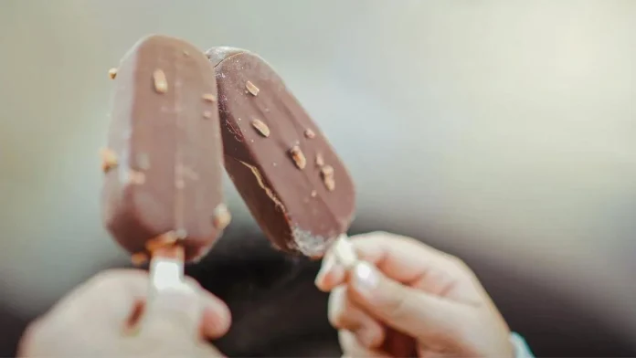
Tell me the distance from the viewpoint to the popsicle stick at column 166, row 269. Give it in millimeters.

301 millimetres

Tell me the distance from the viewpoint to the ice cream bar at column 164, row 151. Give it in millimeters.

295 millimetres

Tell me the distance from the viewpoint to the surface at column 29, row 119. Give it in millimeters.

398 millimetres

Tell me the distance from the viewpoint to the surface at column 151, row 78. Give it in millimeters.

307 millimetres

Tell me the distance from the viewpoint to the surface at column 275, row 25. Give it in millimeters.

446 millimetres

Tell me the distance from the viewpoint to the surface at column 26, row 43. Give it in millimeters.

402 millimetres

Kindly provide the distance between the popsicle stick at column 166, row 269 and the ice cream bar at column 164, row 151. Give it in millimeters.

50 millimetres

